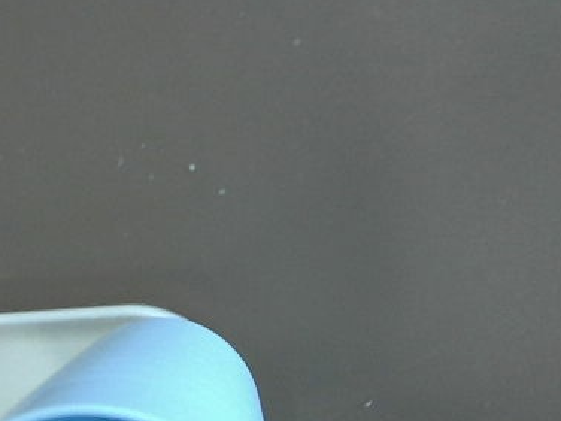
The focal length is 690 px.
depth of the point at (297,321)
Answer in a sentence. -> It's roughly 23.6 centimetres from the lens.
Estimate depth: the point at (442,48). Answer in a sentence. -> It's roughly 21.9 centimetres from the lens.
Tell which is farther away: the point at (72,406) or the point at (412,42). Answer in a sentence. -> The point at (412,42) is more distant.
